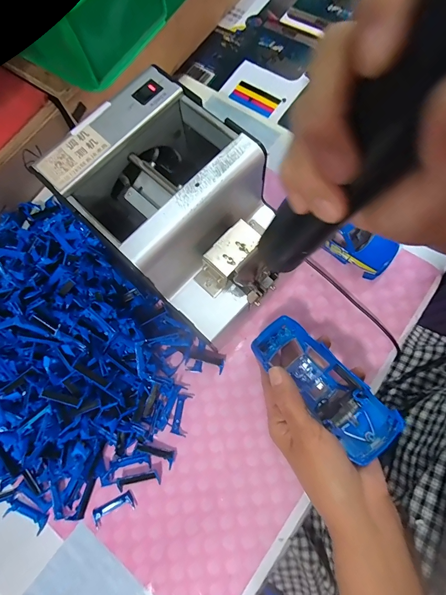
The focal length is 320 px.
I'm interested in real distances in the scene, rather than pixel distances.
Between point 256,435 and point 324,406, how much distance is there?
0.245 feet

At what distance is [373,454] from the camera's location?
25.2 centimetres

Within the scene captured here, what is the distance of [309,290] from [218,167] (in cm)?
17.0

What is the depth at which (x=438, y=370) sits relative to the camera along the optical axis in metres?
0.415

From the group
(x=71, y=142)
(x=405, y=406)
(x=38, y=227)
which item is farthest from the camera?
(x=405, y=406)

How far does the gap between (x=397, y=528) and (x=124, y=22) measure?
1.576 feet

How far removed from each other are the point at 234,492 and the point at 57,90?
0.422 m

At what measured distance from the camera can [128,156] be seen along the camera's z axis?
24.8cm

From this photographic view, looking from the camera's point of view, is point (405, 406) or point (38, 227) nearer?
point (38, 227)

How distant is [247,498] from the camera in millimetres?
297

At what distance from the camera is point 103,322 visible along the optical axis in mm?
298

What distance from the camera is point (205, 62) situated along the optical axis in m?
0.431

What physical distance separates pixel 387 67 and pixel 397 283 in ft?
0.951

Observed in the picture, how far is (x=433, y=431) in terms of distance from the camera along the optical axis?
348 millimetres

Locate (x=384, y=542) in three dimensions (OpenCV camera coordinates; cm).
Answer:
(11.4, 17.3, 22.8)

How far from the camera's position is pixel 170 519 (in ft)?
0.964

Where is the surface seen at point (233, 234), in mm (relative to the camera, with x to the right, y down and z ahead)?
(8, -50, 254)

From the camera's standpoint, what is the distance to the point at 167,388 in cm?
31.9

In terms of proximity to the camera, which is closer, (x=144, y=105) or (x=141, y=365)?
(x=144, y=105)

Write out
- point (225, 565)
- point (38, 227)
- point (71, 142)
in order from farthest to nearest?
point (38, 227), point (225, 565), point (71, 142)

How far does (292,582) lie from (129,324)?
38.5 cm

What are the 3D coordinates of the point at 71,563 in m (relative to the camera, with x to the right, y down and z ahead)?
(-0.134, 0.235, 0.285)

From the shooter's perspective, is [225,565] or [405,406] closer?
[225,565]
